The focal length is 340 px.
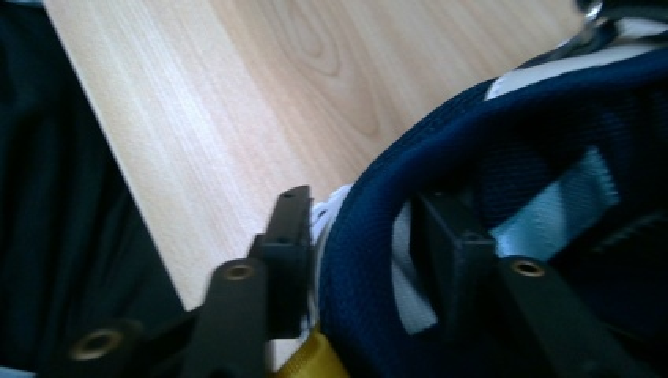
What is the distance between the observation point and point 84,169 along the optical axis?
230mm

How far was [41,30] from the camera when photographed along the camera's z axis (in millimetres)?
241

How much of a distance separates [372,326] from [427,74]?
0.12 meters

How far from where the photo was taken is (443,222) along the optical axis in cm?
7.9

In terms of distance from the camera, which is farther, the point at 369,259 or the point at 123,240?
the point at 123,240

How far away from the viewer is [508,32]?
6.22 inches

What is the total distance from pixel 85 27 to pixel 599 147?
0.809 feet

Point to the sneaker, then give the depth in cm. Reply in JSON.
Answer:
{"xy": [512, 148], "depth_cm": 9.1}

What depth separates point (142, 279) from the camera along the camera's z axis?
8.99 inches

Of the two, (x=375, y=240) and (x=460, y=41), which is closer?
(x=375, y=240)

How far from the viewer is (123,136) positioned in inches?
6.89

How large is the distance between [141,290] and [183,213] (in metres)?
0.10

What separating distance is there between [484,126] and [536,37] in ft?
0.35

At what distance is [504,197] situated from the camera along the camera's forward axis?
0.09m

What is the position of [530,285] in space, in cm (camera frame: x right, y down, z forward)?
(3.7, 1.8, 6.4)

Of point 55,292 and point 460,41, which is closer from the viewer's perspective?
point 460,41

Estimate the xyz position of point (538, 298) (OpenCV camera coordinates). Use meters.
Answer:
(0.037, 0.019, 0.061)

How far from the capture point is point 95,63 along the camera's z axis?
0.602ft
